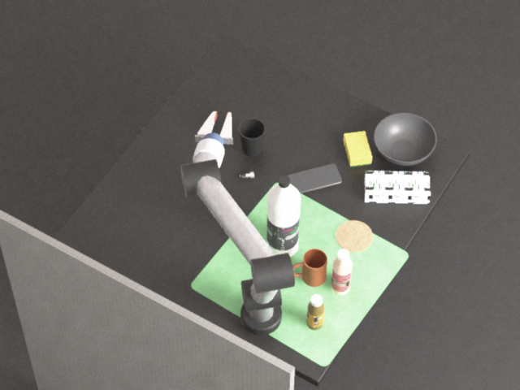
**Question:** I want to know how far point (354, 151) is from the camera. No need to be exact. Reply in plain English.
**Answer:** The z-distance from the camera to point (354, 151) is 4.2 m.

**Question:** Report the depth value at the coaster @ (353, 236). No need to be exact. Reply in plain English.
**Answer:** Measured from the camera, the coaster @ (353, 236) is 4.0 m away.

**Question:** What is the distance between the camera and the bottle @ (341, 273)? No need to be exact. Reply in plain English.
**Answer:** The bottle @ (341, 273) is at a depth of 3.8 m.

**Question:** I'm wondering how far the coaster @ (353, 236) is from the box @ (396, 187). No need to be exact. Reply in plain English.
**Answer:** Measured point to point, the box @ (396, 187) and the coaster @ (353, 236) are 0.2 m apart.

**Question:** Length of the straight line joining the phone @ (315, 178) and the bottle @ (341, 273)? No need to be exact. Reply in plain English.
**Answer:** The Euclidean distance from the phone @ (315, 178) to the bottle @ (341, 273) measures 0.4 m.

**Question:** Give me the range from the camera to point (444, 231). No need to be exact. Reply in plain English.
**Answer:** Looking through the camera, point (444, 231) is about 4.8 m away.

**Question:** Where along the depth axis is the box @ (396, 187), counting from the camera? No need to be exact. Reply in plain English.
**Answer:** In this image, the depth of the box @ (396, 187) is roughly 4.1 m.

**Question:** How far off is the phone @ (315, 178) from whoever took this picture? No need to be exact. Reply in plain English.
**Answer:** From where the picture was taken, the phone @ (315, 178) is about 4.1 m away.

